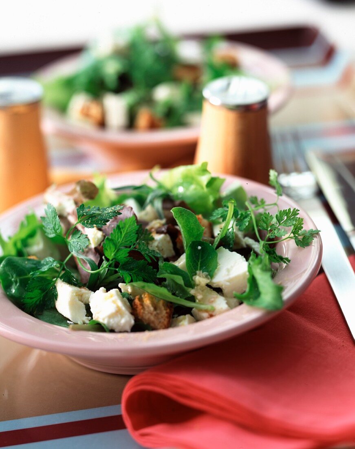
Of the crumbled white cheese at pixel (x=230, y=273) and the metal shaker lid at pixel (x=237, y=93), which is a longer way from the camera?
metal shaker lid
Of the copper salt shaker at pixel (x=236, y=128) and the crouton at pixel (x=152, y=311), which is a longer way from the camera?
copper salt shaker
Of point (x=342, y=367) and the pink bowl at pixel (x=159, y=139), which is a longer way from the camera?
pink bowl at pixel (x=159, y=139)
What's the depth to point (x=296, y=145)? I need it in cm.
74.5
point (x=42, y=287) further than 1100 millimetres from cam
Nope.
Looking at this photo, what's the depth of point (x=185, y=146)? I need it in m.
0.717
